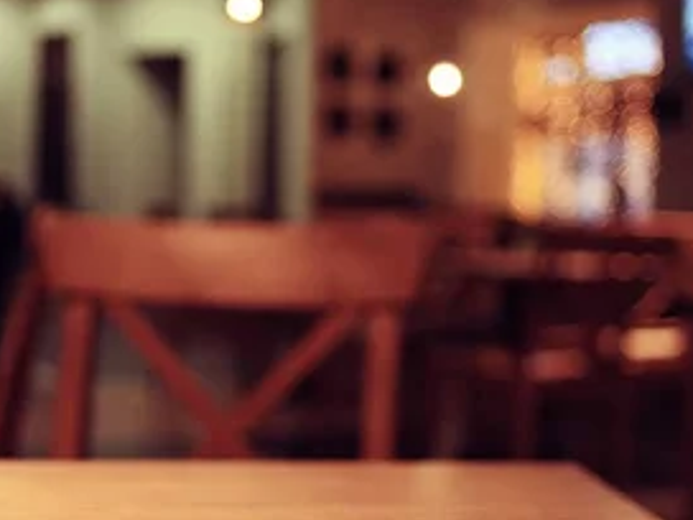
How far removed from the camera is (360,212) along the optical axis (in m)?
10.7

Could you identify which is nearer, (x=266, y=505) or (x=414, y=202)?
(x=266, y=505)

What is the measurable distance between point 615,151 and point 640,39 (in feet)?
3.20

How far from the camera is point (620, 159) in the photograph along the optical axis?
38.4ft

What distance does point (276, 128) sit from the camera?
37.5ft

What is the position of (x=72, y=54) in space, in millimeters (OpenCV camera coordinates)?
(-2483, -1856, 12364)

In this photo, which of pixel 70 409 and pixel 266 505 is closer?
pixel 266 505

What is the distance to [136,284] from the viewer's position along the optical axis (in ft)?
5.23

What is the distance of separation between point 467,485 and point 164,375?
58cm

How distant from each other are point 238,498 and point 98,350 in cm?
66

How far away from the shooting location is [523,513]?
3.21 ft

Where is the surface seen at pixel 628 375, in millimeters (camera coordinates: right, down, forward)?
(1015, 418, 4856)

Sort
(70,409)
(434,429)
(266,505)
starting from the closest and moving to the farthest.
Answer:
(266,505)
(70,409)
(434,429)

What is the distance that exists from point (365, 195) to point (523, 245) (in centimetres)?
502

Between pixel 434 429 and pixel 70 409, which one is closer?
pixel 70 409

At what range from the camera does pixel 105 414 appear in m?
5.62

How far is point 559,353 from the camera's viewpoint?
4865 millimetres

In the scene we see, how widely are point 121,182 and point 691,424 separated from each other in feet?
30.8

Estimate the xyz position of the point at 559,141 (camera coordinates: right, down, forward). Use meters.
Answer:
(1.96, -1.09, 12.48)

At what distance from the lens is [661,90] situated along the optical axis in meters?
8.83

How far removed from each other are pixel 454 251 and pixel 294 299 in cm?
390

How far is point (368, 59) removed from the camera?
459 inches

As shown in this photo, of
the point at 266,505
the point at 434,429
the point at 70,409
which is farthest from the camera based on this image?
the point at 434,429
